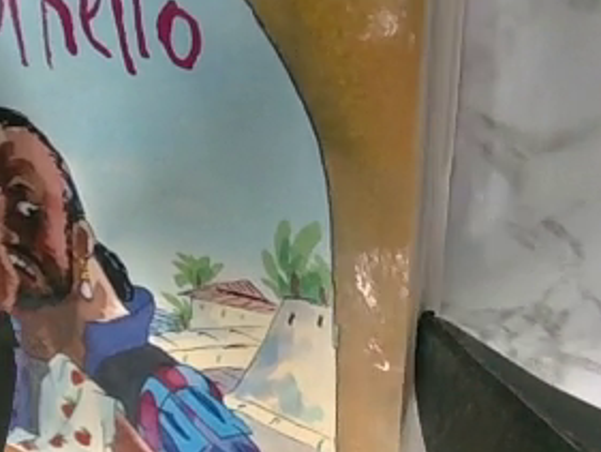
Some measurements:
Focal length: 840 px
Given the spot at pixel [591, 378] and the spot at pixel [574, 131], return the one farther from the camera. spot at pixel [591, 378]
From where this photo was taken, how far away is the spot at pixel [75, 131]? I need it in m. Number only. 0.151
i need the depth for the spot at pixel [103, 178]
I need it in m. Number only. 0.153
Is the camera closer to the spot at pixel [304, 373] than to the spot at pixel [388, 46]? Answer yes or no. no
